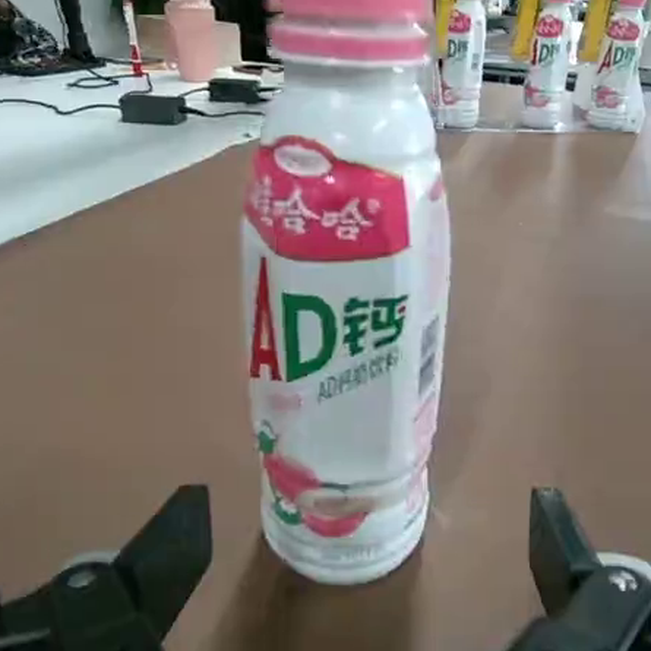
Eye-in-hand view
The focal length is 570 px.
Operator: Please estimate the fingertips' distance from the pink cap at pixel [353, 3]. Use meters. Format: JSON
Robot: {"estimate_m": 0.123}
